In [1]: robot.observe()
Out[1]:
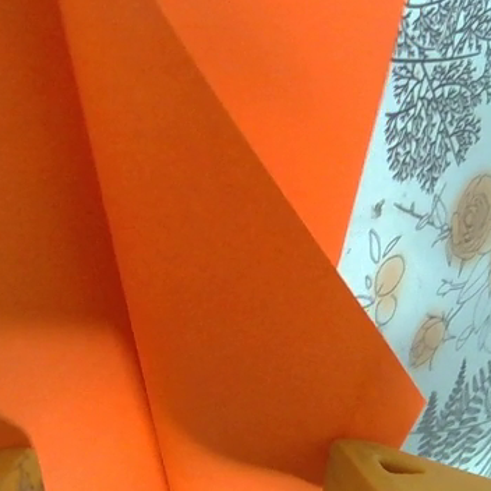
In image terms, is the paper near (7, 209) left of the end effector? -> yes
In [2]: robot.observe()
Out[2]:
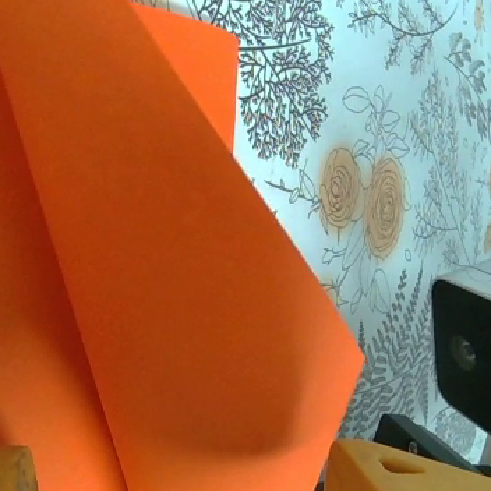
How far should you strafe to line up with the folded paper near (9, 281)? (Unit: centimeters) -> left: 2.9
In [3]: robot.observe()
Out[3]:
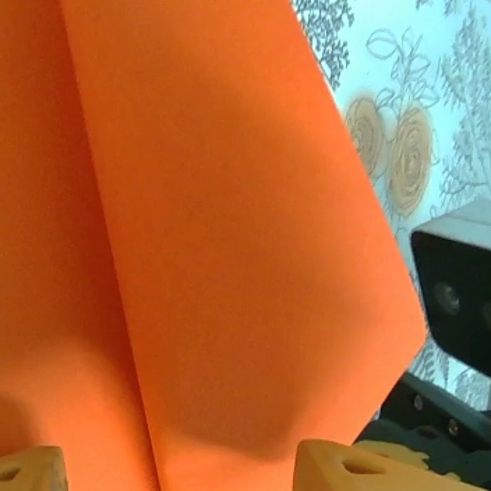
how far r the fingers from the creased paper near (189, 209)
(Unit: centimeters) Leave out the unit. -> 4.5
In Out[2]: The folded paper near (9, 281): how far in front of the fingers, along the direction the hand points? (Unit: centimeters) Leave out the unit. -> 1.3
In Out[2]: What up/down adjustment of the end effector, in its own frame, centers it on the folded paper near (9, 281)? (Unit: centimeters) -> up: 3.0
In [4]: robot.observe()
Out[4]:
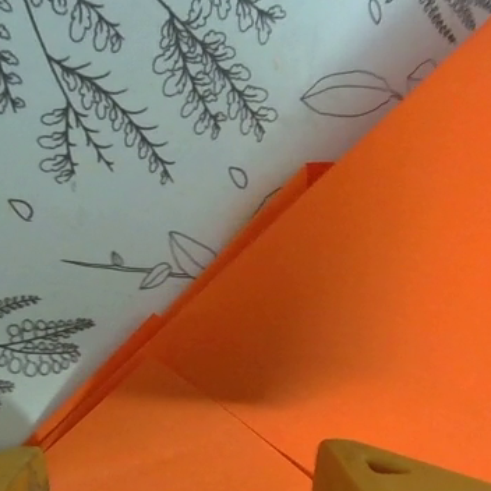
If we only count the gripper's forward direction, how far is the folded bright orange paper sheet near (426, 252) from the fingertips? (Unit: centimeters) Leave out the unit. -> 2.7
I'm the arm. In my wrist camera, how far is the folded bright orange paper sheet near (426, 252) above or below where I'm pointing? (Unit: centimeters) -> up: 2.9
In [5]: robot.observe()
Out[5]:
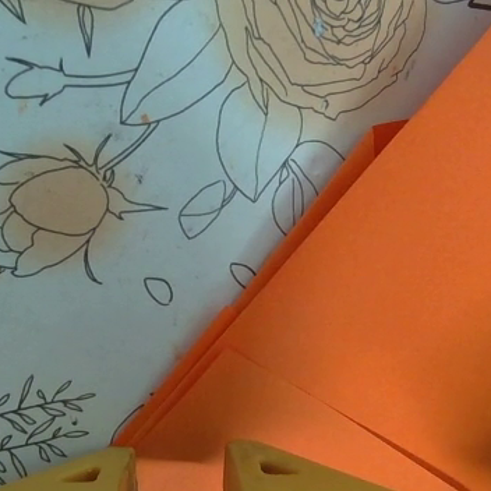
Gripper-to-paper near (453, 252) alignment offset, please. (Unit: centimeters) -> right: 5.2, up: 2.9
